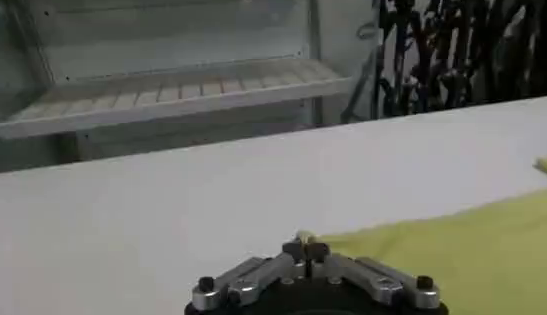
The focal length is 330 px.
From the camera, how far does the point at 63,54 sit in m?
1.067

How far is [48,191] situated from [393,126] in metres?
0.444

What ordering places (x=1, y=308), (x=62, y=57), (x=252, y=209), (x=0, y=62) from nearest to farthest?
(x=1, y=308) < (x=252, y=209) < (x=0, y=62) < (x=62, y=57)

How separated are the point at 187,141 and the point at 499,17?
4.233 ft

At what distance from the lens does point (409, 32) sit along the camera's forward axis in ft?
3.335

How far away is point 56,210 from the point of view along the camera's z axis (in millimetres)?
342

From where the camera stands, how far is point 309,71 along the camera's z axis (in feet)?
3.420

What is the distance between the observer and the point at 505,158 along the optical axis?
365 mm

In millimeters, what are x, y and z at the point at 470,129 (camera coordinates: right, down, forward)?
(269, -38, 440)

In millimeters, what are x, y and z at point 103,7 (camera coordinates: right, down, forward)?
(-521, -460, 1039)

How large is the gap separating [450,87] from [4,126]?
130.7cm

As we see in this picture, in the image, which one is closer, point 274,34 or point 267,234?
point 267,234

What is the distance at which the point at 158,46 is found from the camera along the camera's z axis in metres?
1.116

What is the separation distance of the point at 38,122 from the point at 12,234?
1.977 feet

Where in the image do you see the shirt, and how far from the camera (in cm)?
(504,268), 22.7 cm

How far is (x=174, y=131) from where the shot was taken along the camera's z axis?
3.986 ft

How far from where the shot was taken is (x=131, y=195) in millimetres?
356

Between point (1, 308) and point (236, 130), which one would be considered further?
point (236, 130)
